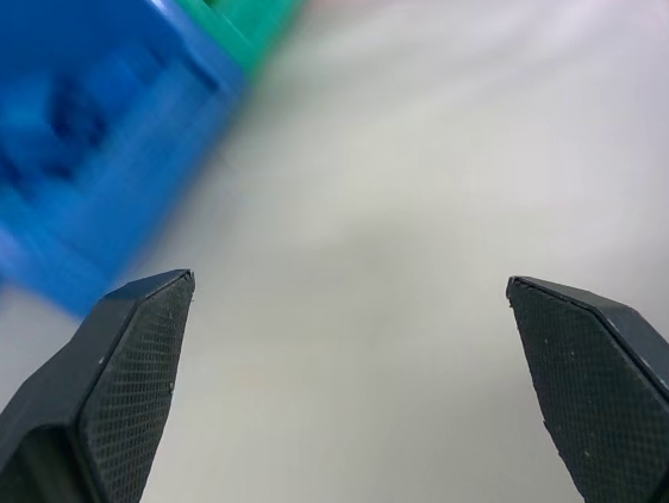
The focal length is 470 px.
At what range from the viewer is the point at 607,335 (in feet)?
0.236

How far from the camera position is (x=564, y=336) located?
0.082 meters

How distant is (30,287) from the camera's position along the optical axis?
0.124 metres

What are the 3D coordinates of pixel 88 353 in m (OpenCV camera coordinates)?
(-0.034, 0.014, 0.063)

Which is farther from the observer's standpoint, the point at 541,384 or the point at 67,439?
the point at 541,384

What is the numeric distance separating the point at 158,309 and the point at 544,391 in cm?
7.1

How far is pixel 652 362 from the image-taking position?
66 mm

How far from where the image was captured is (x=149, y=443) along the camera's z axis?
0.074m

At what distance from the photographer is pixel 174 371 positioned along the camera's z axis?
8.9 cm

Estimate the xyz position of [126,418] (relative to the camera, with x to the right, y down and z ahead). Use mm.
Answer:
(-30, 24, 67)

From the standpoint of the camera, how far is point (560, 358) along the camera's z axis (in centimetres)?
8.4

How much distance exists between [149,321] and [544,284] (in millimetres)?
74

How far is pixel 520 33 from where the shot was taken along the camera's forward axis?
265 mm

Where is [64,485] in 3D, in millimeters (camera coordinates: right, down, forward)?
(-34, 29, 57)

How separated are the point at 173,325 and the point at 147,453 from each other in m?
0.024

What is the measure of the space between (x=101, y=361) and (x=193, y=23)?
0.161 meters

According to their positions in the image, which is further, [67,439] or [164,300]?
[164,300]

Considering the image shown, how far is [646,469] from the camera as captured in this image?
0.205 ft

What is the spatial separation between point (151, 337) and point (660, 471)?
7.5 centimetres

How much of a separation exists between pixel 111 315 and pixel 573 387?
0.076 m

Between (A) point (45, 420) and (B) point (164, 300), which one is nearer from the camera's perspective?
(A) point (45, 420)
